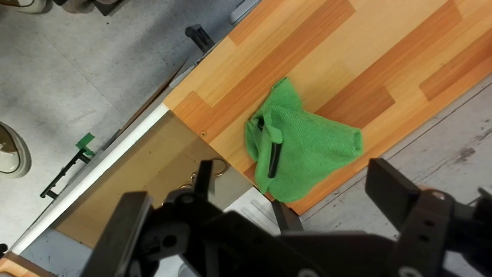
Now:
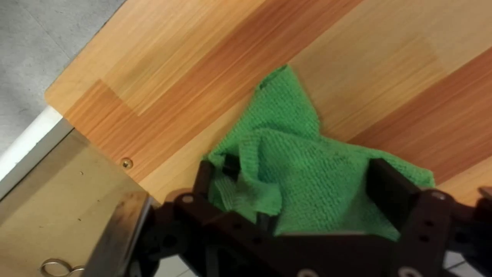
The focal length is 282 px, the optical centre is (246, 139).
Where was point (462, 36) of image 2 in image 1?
[357, 61]
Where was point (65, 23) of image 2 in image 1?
[80, 47]
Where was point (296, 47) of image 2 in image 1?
[288, 69]
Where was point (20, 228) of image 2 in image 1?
[102, 198]
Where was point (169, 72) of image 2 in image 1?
[228, 84]
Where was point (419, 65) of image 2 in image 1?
[342, 74]
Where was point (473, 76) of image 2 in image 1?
[365, 77]
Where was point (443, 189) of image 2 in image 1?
[361, 131]
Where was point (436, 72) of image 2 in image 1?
[349, 76]
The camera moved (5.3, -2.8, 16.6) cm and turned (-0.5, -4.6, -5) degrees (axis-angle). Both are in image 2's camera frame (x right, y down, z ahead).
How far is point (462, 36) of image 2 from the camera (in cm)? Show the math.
In image 1: (357, 61)
Lens distortion: small
With the camera's turn undone = (357, 61) rotated by (0.5, 4.6, 5) degrees = (391, 67)
Shift in x = 391 - 462 = -71 px
Pixels from centre = 391 - 246 = 145 px
Depth = (focal length * move right - pixels from centre * move ahead) / shift = (282 * 5.3 - 145 * 16.6) / (-71) = (1494.6 - 2407) / (-71) = -912.4 / (-71) = 12.9 cm
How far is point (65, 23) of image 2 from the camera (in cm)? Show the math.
In image 1: (80, 47)
Lens distortion: small
With the camera's turn undone = (80, 47) rotated by (0.5, 4.6, 5) degrees = (117, 35)
Shift in x = 117 - 65 = 52 px
Pixels from centre = 117 - 246 = -129 px
Depth = (focal length * move right - pixels from centre * move ahead) / shift = (282 * 5.3 - (-129) * 16.6) / 52 = (1494.6 - (-2141.4)) / 52 = 3636 / 52 = 69.9 cm
